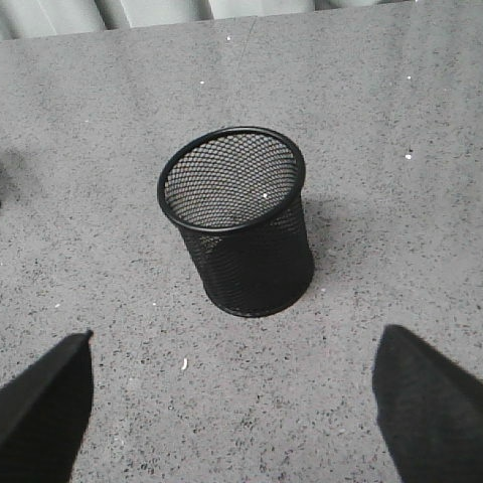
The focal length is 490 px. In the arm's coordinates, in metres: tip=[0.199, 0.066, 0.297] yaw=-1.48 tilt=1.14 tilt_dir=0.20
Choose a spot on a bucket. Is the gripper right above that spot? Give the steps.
Bucket: at (244, 253)
Going straight down, the gripper lands: below the image
Error right in the image ≈ -0.019 m
Error up in the image ≈ 0.129 m
Image right, in the arm's axes = (cos(yaw), sin(yaw)) = (cos(-1.48), sin(-1.48)) = (0.091, -0.996)
Image up, in the arm's axes = (-sin(yaw), cos(yaw)) = (0.996, 0.091)
Move = error right * image right + error up * image up = -0.019 * (0.091, -0.996) + 0.129 * (0.996, 0.091) = (0.127, 0.031) m
New position = tip + move = (0.199, 0.066) + (0.127, 0.031) = (0.326, 0.097) m
Length of the move = sqrt(0.127^2 + 0.031^2) = 0.131 m
Lined up (within 0.02 m)? 0.131 >= 0.02, so no
